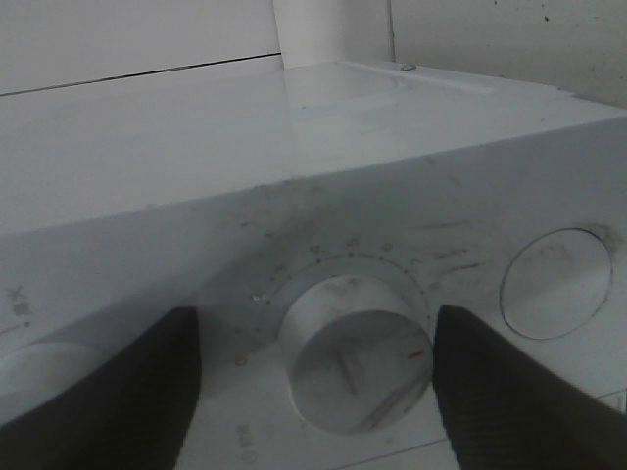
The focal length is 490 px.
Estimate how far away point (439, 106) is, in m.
0.173
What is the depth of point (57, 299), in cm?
11.5
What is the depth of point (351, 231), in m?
0.123
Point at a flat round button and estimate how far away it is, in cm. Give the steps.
Position in the image: (554, 285)
Endpoints: (512, 328), (600, 240)
Size in the image = √((600 − 512)² + (328 − 240)²) = 124 px
Actual size ≈ 3.5 cm
Distance from the camera = focal length × actual size ÷ size in the image = 490 × 3.5 ÷ 124 = 13.8 cm
